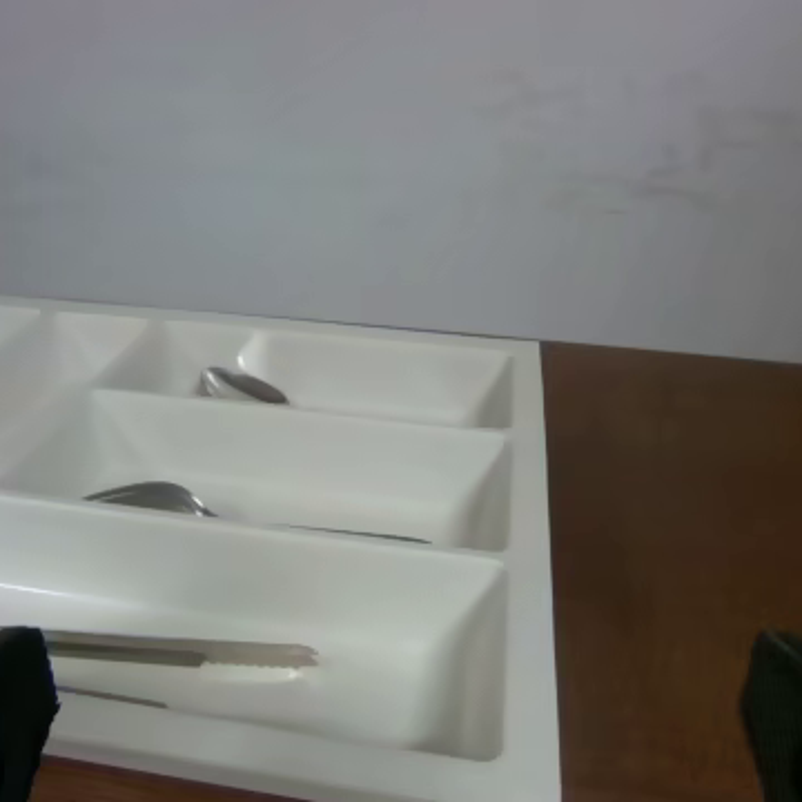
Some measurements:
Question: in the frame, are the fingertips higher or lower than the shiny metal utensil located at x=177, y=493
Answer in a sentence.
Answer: The fingertips are lower in the frame.

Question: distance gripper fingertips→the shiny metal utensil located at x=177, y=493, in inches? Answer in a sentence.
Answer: It's 12 inches.

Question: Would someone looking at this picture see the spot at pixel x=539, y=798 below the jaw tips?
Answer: Yes.

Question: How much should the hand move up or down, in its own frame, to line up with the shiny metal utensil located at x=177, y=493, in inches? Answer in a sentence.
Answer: The gripper should go 5 inches down.

